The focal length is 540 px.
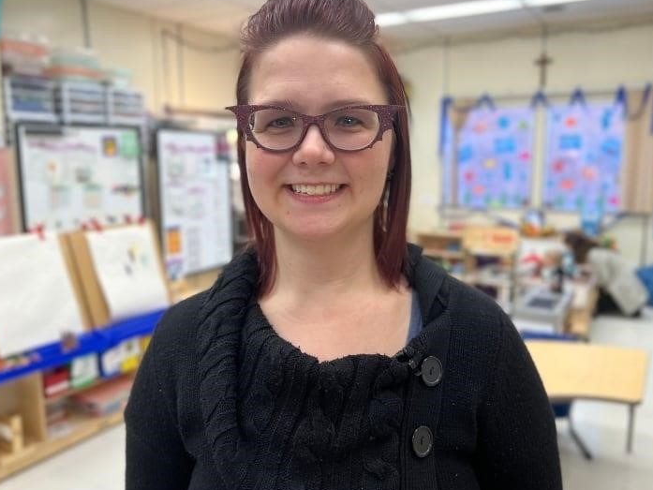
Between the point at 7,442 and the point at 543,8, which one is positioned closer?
the point at 7,442

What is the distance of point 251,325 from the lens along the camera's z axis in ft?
2.99

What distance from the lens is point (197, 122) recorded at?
5572mm

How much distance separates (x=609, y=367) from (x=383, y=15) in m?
3.81

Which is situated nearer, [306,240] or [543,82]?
[306,240]

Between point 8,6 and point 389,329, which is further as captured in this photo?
point 8,6

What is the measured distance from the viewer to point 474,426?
2.66ft

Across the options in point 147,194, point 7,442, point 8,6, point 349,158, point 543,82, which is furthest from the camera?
point 543,82

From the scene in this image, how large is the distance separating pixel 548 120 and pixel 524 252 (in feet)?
5.52

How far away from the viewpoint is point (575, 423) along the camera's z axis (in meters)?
3.30

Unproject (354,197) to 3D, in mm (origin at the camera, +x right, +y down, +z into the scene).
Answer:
(41, -70, 795)

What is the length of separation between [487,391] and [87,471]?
2.61 meters

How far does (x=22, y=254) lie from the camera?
8.96 ft

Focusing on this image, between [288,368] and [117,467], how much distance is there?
2.43 m

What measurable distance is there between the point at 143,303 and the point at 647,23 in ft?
18.5

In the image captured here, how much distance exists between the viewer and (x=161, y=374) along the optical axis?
921mm

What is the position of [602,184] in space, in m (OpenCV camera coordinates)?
(3.07, -0.68, 6.01)

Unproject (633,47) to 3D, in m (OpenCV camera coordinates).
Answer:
(3.23, -2.08, 5.68)

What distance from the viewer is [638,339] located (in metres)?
4.76

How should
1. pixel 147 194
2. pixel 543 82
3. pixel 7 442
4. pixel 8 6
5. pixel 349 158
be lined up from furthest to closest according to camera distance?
1. pixel 543 82
2. pixel 147 194
3. pixel 8 6
4. pixel 7 442
5. pixel 349 158

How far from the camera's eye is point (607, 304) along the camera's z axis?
18.4 ft

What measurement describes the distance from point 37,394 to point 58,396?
0.36 ft

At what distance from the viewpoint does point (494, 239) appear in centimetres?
470
